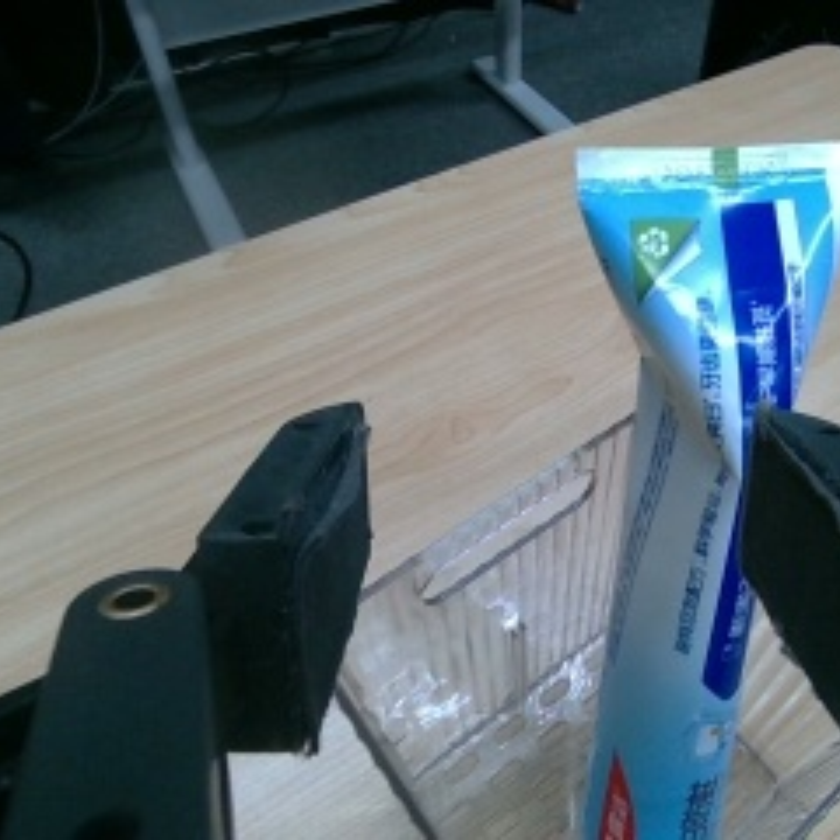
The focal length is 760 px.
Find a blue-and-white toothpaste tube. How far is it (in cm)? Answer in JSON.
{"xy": [715, 222], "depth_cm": 14.7}
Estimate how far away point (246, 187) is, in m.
1.517
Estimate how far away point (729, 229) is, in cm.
14.7
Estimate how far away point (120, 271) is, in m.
1.367
